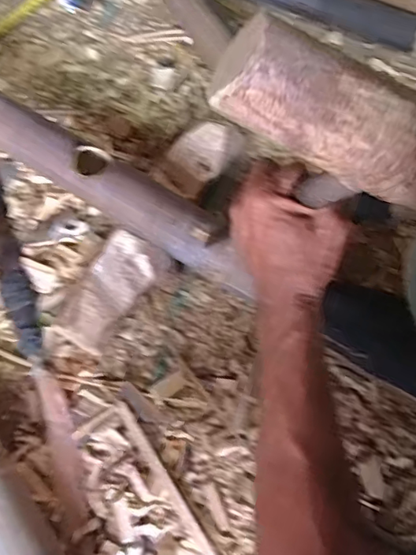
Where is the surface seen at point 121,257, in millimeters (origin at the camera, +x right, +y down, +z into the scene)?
(-104, -29, 625)

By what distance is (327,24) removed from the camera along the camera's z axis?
2.451 ft

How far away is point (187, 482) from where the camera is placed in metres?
0.613

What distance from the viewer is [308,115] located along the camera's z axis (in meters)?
0.283

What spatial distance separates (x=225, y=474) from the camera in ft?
2.026

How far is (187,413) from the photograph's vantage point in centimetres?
62.8

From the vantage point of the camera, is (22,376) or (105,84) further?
(105,84)

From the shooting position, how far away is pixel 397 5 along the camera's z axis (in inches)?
28.10

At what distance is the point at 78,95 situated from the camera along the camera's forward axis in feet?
2.352

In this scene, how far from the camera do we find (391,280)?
675 mm

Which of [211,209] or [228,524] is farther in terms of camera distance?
[211,209]

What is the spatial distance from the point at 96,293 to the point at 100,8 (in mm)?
465

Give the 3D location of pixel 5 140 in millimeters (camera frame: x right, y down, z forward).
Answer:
(-237, -163, 588)

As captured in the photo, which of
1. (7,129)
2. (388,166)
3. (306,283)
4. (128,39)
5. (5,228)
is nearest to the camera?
(388,166)

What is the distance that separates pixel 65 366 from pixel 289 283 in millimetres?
343

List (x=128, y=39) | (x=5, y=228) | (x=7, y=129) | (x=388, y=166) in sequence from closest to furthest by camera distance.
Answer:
(x=388, y=166) < (x=7, y=129) < (x=5, y=228) < (x=128, y=39)

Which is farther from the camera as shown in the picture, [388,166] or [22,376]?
[22,376]

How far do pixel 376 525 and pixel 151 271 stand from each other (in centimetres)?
36.4

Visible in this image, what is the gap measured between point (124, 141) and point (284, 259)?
38.9cm

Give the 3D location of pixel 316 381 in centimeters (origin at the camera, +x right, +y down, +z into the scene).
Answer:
(7.4, 6.7, 37.8)

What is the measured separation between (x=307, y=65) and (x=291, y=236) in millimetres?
152

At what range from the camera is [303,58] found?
0.271 metres
